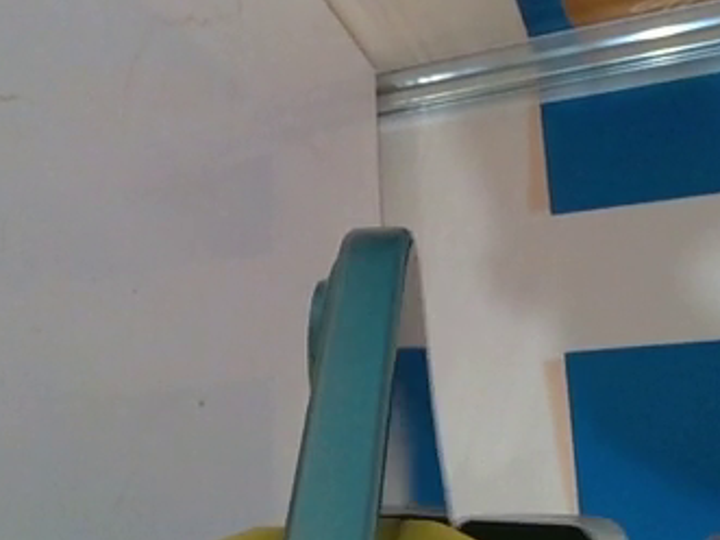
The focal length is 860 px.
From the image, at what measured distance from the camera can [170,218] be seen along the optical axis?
378 mm

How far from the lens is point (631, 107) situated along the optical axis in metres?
0.690

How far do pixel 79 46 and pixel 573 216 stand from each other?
45.4 cm

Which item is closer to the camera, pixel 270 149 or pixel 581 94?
pixel 270 149

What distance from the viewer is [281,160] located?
504 mm

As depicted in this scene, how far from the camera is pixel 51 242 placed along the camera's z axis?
300mm

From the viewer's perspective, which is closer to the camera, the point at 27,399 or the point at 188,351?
the point at 27,399

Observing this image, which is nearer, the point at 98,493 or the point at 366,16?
the point at 98,493

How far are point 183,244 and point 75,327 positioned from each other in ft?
0.298

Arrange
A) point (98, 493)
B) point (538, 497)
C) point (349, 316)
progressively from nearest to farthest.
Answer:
point (349, 316) → point (98, 493) → point (538, 497)

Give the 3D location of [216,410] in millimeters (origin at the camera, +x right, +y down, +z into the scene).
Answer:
(-67, 65, 398)

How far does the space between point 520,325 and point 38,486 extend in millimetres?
462

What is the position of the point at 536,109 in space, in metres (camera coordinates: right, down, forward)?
(0.145, -0.133, 0.715)

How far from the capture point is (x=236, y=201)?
442mm

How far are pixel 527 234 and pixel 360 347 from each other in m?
0.625

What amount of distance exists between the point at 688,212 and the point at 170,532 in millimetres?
473

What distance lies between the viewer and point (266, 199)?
477 mm

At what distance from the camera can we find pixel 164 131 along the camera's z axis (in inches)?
15.07

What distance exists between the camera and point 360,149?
0.655m

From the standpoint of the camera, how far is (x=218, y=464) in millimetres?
392

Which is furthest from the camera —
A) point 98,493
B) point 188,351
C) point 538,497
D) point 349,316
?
point 538,497

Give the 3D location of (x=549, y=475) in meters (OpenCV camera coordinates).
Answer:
(0.140, 0.152, 0.645)

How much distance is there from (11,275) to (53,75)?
0.081 m
